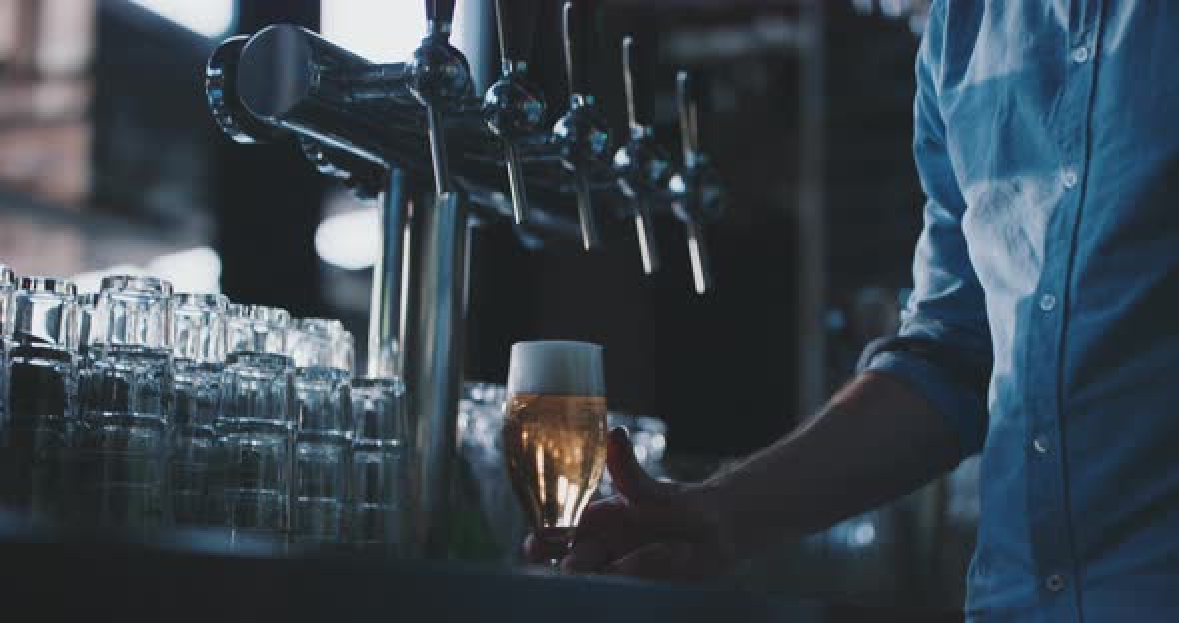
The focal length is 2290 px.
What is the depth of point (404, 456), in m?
1.785
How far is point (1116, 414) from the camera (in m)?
1.639
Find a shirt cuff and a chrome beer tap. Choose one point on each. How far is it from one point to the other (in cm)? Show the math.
Shirt cuff: pixel (940, 396), depth ≈ 182.1 cm
Chrome beer tap: pixel (640, 164), depth ≈ 200.0 cm
Gap across the image ≈ 30.5 cm
Depth gap = 200.0 − 182.1 = 17.9 cm
Total distance = √(gap across the image² + depth gap²) = √(30.5² + 17.9²) = 35.4 cm
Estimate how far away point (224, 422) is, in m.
1.653
